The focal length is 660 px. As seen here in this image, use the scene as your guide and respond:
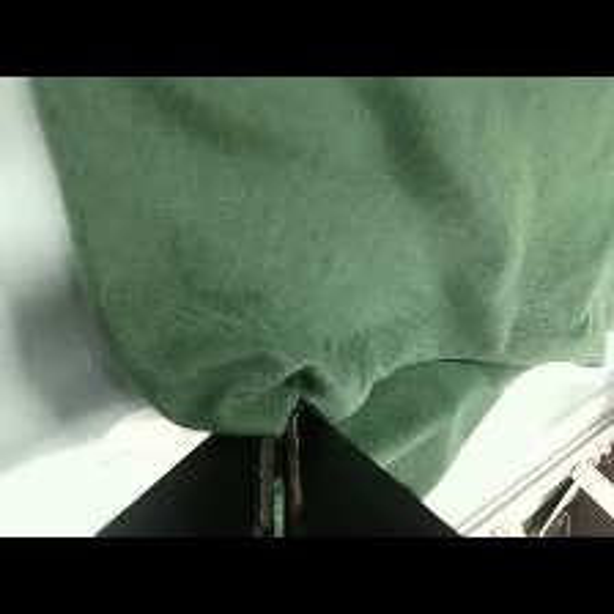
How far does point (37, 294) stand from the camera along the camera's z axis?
0.110m

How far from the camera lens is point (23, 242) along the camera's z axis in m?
0.103

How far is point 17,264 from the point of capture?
104mm

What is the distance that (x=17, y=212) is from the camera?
0.099 metres
